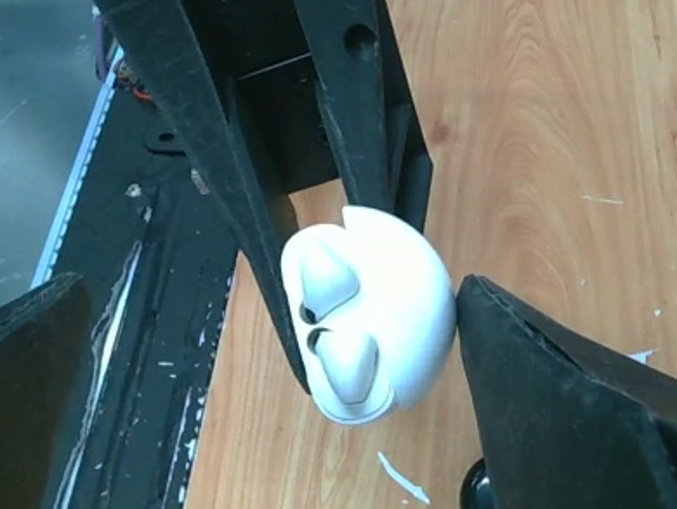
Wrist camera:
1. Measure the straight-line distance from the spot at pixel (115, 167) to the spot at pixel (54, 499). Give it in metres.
0.207 m
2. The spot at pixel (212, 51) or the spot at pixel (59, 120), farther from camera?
the spot at pixel (59, 120)
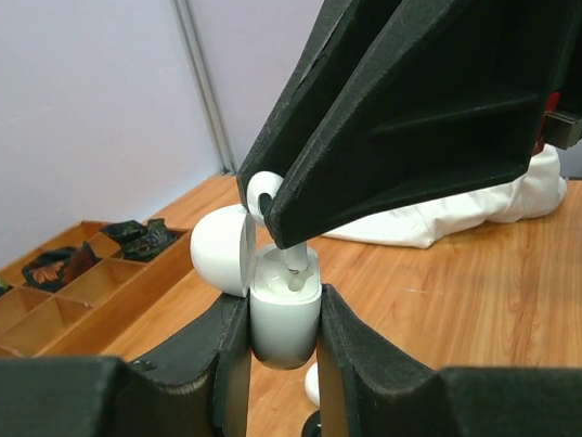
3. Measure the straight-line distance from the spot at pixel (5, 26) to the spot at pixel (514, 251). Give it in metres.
0.747 m
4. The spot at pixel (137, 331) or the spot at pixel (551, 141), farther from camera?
the spot at pixel (137, 331)
